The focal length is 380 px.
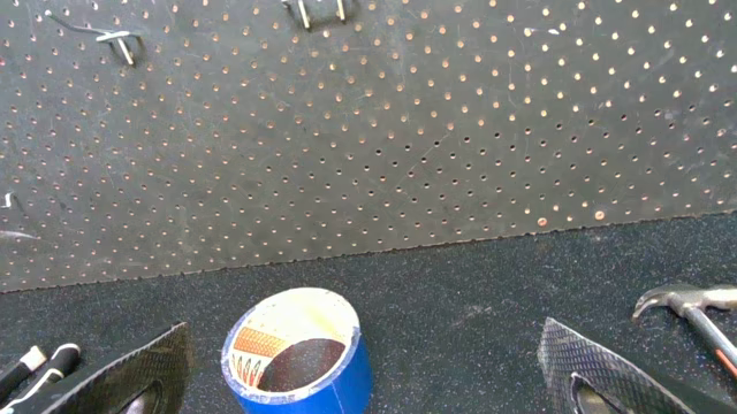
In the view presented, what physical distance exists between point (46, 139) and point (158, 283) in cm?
17.2

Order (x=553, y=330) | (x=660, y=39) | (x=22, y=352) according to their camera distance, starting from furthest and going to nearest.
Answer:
(x=22, y=352) > (x=660, y=39) > (x=553, y=330)

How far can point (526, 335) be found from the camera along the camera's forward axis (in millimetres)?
264

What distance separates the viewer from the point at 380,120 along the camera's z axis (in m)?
0.318

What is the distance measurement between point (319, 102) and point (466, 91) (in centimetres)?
12.1

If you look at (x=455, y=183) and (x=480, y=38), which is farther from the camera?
(x=455, y=183)

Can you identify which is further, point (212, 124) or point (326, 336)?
point (212, 124)

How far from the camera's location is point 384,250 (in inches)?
14.81

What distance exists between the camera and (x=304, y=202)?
14.19 inches

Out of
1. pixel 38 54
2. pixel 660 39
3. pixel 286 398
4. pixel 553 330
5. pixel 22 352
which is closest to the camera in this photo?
pixel 553 330

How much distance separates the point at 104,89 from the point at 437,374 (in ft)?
1.175

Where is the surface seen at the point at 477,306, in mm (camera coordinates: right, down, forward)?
(87, 75, 295)

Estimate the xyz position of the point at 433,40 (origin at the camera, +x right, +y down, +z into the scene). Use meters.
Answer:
(0.051, -0.130, 0.288)

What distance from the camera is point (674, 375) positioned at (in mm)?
222

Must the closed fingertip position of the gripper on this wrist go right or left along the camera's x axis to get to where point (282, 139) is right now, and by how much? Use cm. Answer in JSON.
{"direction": "left", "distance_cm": 7.4}

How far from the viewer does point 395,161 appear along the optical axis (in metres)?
0.334

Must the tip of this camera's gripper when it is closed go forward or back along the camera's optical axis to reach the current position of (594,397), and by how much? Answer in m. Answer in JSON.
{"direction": "back", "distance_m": 0.023}

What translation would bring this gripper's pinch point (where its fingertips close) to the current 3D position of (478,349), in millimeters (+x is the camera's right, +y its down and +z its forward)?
(78, 66, 163)

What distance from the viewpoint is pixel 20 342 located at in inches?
14.22

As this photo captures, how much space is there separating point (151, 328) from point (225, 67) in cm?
24.2

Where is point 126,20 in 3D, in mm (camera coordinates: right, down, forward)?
(-192, -153, 299)

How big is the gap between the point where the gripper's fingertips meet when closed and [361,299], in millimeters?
231

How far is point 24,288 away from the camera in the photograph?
1.434ft

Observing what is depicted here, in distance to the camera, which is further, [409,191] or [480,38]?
[409,191]

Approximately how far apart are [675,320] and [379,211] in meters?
0.235

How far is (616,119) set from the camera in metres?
0.303

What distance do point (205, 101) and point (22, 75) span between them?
0.533ft
